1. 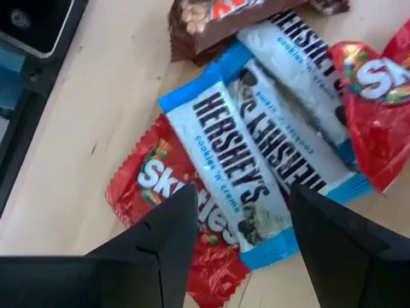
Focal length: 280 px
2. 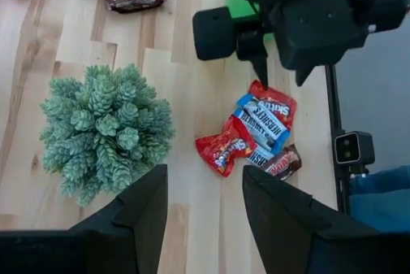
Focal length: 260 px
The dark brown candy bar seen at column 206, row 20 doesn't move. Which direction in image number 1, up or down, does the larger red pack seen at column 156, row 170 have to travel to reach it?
up
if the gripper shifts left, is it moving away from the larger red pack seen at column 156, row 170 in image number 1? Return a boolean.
false
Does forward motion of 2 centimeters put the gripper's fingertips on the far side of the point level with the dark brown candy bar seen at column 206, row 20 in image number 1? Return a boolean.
false
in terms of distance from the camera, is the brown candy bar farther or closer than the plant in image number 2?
farther
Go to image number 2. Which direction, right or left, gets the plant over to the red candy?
right
